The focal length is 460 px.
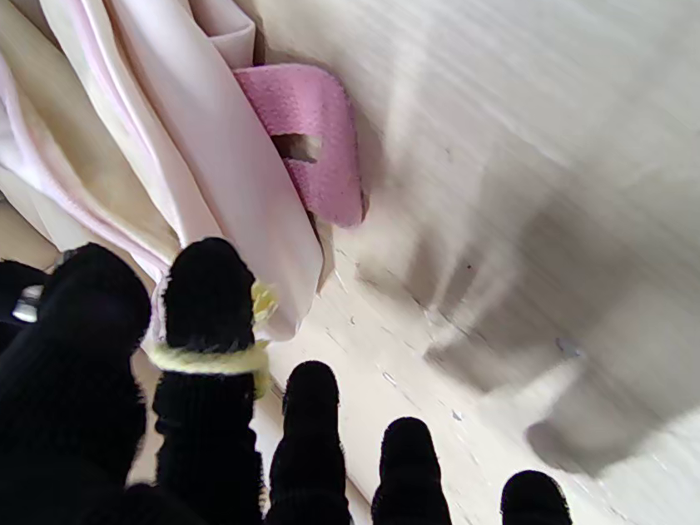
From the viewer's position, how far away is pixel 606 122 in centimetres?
8.2

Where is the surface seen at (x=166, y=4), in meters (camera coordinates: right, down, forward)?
(-0.055, -0.077, 0.136)

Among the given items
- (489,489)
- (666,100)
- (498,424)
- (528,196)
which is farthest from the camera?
(489,489)

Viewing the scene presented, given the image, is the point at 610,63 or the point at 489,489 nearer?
the point at 610,63

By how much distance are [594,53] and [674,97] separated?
0.014m

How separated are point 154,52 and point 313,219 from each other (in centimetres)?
8.4

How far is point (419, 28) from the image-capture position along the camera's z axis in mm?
102

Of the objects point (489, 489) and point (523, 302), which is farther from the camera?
point (489, 489)

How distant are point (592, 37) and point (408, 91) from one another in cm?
4.6

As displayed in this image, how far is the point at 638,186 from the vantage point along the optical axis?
0.084m

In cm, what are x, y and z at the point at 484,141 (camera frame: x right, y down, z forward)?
(3.0, -2.7, 10.5)

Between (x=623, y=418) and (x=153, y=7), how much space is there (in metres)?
0.174

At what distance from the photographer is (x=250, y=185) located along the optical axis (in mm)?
161

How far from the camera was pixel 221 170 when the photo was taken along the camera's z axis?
0.514 feet

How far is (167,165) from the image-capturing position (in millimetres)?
149

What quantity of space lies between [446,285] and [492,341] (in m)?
0.022

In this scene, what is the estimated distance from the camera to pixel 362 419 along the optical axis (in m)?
0.328

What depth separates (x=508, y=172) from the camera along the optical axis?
0.343 feet

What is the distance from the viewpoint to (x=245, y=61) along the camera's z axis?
0.156m

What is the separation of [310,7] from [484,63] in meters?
0.058

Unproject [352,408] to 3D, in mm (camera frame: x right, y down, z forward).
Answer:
(1, 108, 333)

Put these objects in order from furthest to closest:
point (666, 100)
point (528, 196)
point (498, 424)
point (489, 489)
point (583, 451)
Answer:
point (489, 489) > point (498, 424) > point (583, 451) > point (528, 196) > point (666, 100)

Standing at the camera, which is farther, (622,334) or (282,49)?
(282,49)
